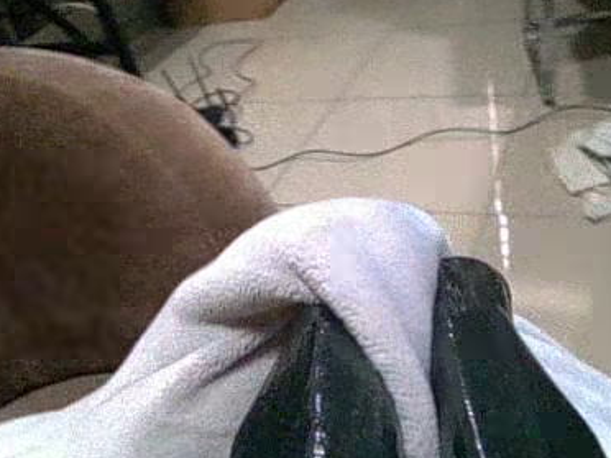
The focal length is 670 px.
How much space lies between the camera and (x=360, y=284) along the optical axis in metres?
0.08

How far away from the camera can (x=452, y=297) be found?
0.270 ft

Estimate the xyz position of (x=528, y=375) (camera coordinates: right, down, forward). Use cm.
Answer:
(2.3, 1.5, 7.0)

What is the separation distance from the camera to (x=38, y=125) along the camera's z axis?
0.58 meters

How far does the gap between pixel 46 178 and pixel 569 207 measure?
3.180ft

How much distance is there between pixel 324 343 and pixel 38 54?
63.7 centimetres

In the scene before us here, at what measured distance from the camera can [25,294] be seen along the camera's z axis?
2.106 feet

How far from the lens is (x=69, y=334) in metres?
0.65

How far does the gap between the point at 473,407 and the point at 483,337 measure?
0.01 m

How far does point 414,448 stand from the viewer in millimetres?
69

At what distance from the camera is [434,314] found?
83mm

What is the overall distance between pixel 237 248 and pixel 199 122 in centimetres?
51.9

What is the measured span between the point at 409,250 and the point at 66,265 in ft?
1.87

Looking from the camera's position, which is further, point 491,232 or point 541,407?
point 491,232

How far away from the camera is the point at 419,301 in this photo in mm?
83

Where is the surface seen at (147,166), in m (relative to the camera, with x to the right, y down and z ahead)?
(-0.132, -0.052, 0.565)

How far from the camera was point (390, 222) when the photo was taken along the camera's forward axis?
0.09m

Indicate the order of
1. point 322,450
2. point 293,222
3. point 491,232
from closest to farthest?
point 322,450, point 293,222, point 491,232

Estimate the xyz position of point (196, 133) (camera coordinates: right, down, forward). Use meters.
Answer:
(-0.094, -0.083, 0.587)

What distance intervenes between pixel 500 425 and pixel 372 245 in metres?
0.03

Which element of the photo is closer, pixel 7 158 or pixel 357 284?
pixel 357 284

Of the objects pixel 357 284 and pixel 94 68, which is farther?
pixel 94 68

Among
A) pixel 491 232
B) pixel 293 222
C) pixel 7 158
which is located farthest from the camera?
pixel 491 232
